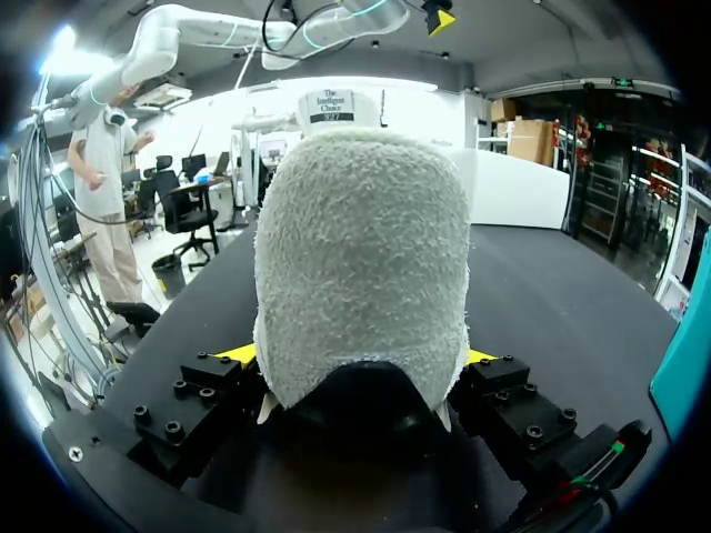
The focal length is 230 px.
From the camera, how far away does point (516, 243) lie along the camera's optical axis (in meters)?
0.322

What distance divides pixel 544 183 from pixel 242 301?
0.577m

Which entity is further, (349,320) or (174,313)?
(174,313)

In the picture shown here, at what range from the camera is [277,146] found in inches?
155.39

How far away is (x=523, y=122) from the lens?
2.329 metres

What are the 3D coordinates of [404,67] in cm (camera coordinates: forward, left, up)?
(339.1, -94.0, 385.4)

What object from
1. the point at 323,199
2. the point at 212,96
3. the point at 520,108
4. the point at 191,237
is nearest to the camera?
the point at 323,199

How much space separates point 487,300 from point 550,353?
79 mm

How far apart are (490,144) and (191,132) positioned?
6.303m

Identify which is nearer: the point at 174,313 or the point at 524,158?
the point at 174,313

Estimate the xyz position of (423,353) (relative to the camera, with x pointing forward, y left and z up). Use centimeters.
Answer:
(6.3, -1.9, -2.6)

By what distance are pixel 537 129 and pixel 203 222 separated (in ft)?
13.323

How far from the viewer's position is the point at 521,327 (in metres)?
0.151

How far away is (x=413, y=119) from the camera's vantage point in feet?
13.069

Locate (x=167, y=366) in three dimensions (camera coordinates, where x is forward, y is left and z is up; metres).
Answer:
(0.110, 0.130, -0.072)

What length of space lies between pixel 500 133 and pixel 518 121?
109.3 cm

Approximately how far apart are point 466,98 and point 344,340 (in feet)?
18.102

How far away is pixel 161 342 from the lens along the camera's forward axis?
12.8cm

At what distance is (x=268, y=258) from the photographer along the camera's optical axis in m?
0.063

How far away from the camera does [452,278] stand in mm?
64

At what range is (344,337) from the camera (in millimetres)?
61

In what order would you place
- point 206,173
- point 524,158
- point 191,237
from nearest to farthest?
point 206,173 → point 191,237 → point 524,158

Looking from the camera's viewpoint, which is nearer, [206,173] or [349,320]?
[349,320]
